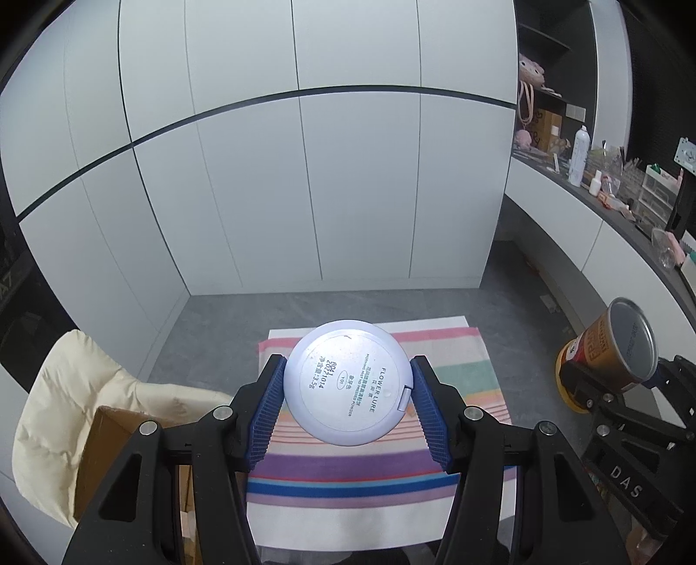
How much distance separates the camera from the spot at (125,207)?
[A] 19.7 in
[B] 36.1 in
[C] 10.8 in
B
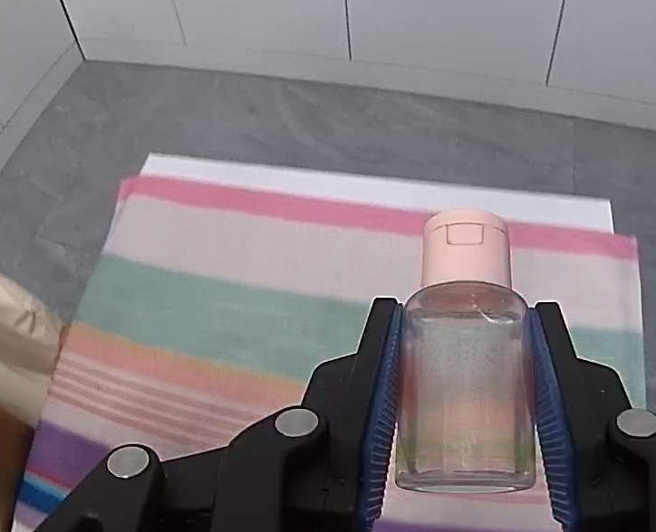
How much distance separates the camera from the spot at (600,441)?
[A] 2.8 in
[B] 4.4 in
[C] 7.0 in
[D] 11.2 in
A
